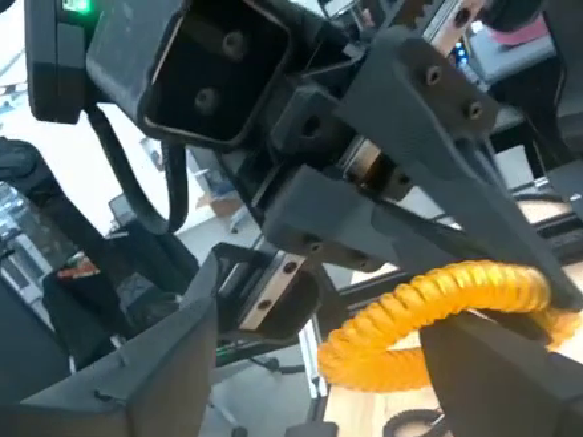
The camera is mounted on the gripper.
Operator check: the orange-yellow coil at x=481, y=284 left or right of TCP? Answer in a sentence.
Relative to the gripper, the orange-yellow coil at x=481, y=284 is on the right.
